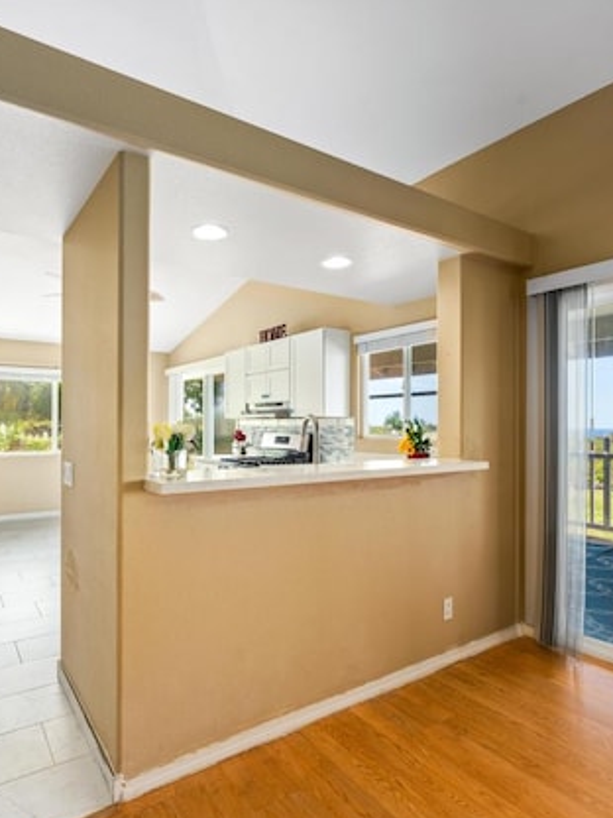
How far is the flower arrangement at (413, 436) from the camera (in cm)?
303.3
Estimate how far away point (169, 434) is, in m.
2.133
